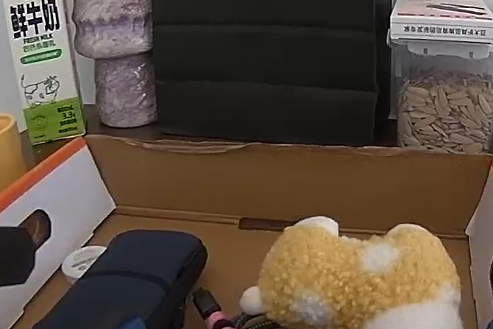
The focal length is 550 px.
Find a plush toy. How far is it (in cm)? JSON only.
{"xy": [387, 293], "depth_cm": 25.1}
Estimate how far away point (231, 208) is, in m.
0.425
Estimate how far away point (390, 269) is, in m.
0.257
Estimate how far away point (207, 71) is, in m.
0.580
